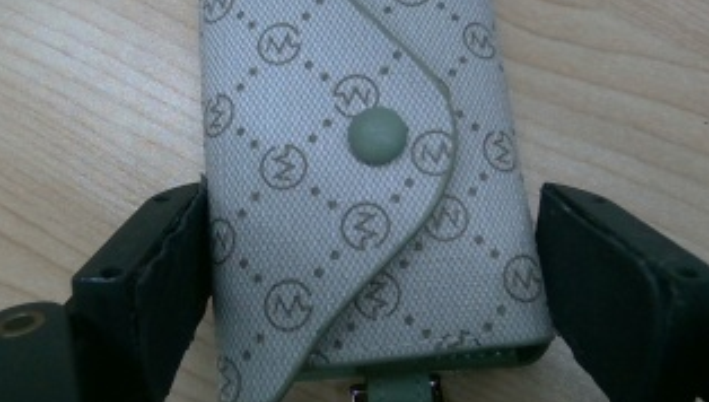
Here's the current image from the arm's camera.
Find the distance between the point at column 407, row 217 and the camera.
3.1 in
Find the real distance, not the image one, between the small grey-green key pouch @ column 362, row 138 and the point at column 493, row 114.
1.1 in
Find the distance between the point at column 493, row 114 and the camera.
3.7 in
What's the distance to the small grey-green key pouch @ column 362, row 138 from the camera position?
3.1 in
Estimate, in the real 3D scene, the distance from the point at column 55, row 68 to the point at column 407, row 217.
3.8 in
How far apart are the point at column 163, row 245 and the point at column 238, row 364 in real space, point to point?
1.0 in
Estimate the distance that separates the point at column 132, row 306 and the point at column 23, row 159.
3.0 in
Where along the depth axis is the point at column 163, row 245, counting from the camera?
2.8 in
